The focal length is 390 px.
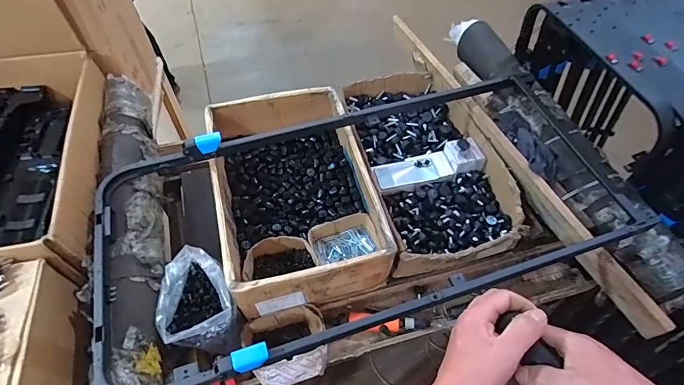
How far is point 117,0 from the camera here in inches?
46.31

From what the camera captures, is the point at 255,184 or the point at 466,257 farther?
the point at 255,184

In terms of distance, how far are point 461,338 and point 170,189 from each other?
98.3 cm

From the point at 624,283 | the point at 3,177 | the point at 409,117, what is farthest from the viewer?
the point at 409,117

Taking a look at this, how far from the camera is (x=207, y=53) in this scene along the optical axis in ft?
8.472

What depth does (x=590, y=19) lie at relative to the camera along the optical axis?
3.227ft

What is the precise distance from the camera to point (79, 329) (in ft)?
2.484

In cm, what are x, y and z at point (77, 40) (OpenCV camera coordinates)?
(-64.9, -37.1, 99.7)

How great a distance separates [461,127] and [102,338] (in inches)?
39.11

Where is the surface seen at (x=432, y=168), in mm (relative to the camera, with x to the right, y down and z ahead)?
(245, -64, 1061)

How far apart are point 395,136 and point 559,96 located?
0.856m

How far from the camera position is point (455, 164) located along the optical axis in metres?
1.045

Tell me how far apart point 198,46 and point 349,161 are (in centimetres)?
203.1

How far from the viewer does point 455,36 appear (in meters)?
1.366

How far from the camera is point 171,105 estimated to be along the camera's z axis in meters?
1.535

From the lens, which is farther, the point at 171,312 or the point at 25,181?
the point at 25,181

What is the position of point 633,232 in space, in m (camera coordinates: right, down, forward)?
(0.569, 0.077, 0.756)

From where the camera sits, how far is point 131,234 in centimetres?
80.2

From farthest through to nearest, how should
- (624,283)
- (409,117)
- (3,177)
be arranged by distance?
1. (409,117)
2. (3,177)
3. (624,283)

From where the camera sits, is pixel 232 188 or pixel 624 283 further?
pixel 232 188

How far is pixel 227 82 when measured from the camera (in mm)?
2404

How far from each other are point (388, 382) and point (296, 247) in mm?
801

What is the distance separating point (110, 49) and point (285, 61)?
1472 millimetres
